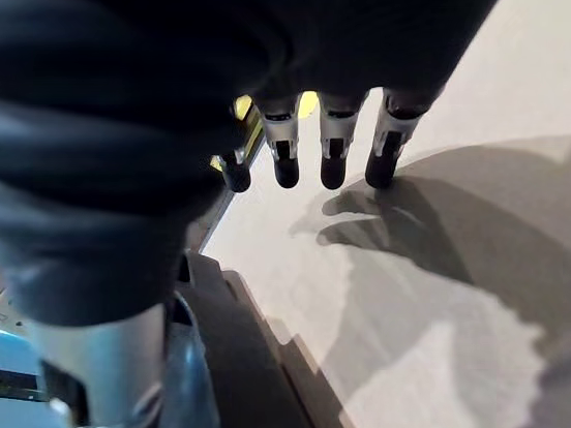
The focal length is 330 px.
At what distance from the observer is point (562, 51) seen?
120 millimetres

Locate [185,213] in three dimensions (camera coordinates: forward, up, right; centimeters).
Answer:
(6.0, 0.0, -1.9)

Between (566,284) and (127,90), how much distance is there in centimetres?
11.8

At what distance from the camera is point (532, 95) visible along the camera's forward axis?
12.2 centimetres

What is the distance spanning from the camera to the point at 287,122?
0.135m

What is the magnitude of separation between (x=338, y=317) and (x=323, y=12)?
0.403ft

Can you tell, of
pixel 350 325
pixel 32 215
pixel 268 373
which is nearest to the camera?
pixel 32 215

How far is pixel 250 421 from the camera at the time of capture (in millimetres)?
96

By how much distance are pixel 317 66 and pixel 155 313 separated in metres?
0.069

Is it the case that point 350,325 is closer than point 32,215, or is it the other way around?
point 32,215

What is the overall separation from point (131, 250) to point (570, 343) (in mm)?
110

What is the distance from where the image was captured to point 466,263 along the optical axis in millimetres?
116

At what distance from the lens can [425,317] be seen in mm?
119

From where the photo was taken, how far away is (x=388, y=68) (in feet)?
0.281

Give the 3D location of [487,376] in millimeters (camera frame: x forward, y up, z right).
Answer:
(96, -50, 61)

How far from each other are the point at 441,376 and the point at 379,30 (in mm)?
105

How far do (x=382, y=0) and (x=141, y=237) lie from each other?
0.064 metres

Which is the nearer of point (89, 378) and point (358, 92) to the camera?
point (89, 378)

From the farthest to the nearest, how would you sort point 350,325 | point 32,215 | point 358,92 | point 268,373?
point 350,325
point 268,373
point 358,92
point 32,215

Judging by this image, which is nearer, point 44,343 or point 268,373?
point 44,343

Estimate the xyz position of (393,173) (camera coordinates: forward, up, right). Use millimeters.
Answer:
(155, 19, 51)

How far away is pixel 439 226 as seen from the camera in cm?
13.1

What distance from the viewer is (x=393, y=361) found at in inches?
4.76
